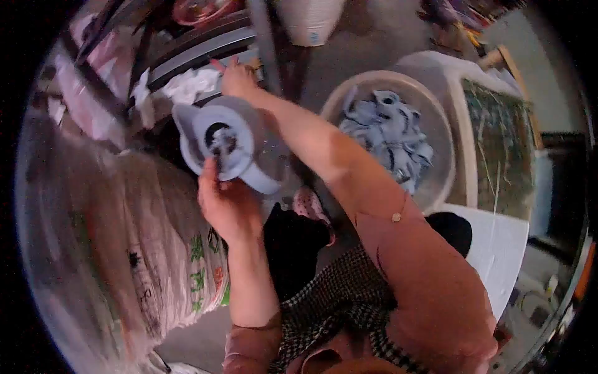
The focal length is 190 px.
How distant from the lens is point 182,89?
37.0cm

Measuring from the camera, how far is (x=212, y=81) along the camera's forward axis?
0.377 metres

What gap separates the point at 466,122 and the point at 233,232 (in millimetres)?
778

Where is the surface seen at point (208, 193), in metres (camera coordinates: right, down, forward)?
(-0.107, 0.001, 0.187)

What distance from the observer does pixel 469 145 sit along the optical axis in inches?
19.39

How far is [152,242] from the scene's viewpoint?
12.37 inches

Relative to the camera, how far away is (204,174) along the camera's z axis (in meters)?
0.183

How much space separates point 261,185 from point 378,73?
665 millimetres

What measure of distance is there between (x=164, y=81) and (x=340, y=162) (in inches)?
21.78

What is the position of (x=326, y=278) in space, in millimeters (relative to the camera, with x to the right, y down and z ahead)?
(41, 190, 400)

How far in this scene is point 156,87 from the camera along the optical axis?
0.364 m

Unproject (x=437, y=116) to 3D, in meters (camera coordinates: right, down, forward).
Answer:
(0.517, -0.308, 0.593)

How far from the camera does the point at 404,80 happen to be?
59.8 centimetres

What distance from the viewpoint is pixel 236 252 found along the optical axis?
0.221 metres

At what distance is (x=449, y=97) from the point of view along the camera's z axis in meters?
0.518

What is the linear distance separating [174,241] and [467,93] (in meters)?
1.072

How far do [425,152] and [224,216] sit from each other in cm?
76.7
